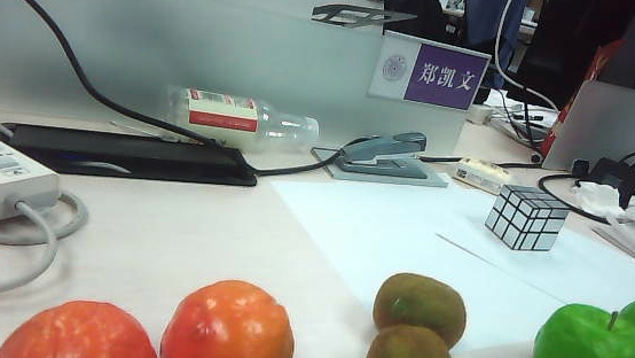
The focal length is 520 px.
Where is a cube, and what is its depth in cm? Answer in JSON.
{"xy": [527, 217], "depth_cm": 59.8}
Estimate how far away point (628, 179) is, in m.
0.910
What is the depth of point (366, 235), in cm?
55.6
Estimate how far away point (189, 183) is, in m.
0.562
